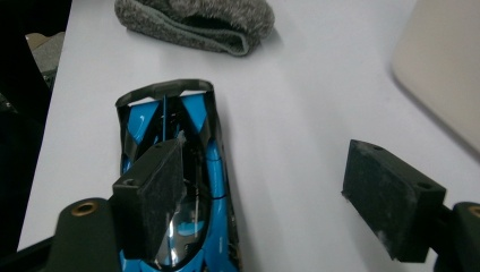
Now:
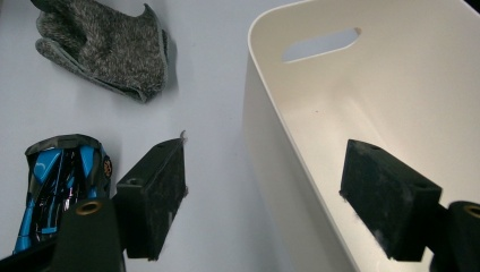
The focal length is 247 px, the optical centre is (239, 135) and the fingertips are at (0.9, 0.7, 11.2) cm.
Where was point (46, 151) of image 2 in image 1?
[140, 104]
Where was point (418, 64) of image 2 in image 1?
out of view
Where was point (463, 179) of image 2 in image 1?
out of view
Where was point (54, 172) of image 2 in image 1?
[154, 128]
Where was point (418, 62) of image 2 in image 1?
out of view
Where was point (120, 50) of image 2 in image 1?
out of view
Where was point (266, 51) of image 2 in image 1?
out of view
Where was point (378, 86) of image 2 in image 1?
out of view
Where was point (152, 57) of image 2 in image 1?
out of view
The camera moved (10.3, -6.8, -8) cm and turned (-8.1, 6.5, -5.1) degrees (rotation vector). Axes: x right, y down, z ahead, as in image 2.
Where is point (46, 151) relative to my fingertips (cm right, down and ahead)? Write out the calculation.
Same point in image 1: (140, 104)
Lens distortion: small
Corrected for the turn = (140, 104) rotated by (8.1, -6.5, 5.1) degrees = (107, 54)
Shift in y = 54 − 151 = -97 px
Pixels from centre = 54 − 135 = -81 px
Depth = (focal length × move down − pixels from centre × move ahead) ÷ shift = (247 × (-6.8) − (-81) × (-8)) ÷ (-97) = (-1679.6 − 648) ÷ (-97) = -2327.6 ÷ (-97) = 24.0 cm
Right of the camera ≈ -18.9 cm
Down from the camera ≈ 1.5 cm
Offset = (right, down, depth) − fingertips = (-18.9, 1.5, 24.0) − (0.9, 0.7, 11.2) = (-19.8, 0.8, 12.8) cm
If I closed now, would that point be between the fingertips? no
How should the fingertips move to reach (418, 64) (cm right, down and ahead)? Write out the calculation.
Same point in image 1: out of view, so can't triangulate
Depth by eye ≈ 24.1 cm
Right of the camera ≈ 17.6 cm
Down from the camera ≈ -7.1 cm
Offset = (right, down, depth) − fingertips = (17.6, -7.1, 24.1) − (0.9, 0.7, 11.2) = (16.7, -7.8, 12.9) cm
If I closed now, would that point be between the fingertips? no
